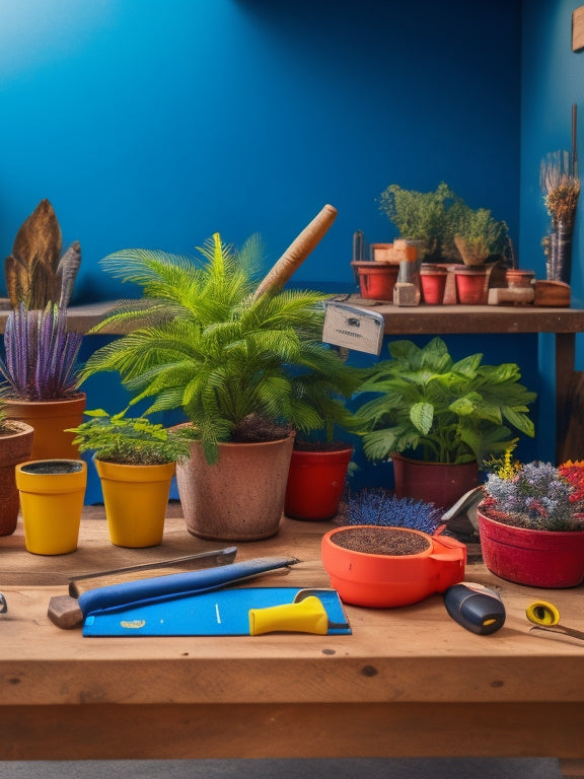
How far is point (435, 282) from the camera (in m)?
2.58
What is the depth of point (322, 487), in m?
1.57
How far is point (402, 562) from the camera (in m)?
1.18
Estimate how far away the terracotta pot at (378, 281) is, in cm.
261.7
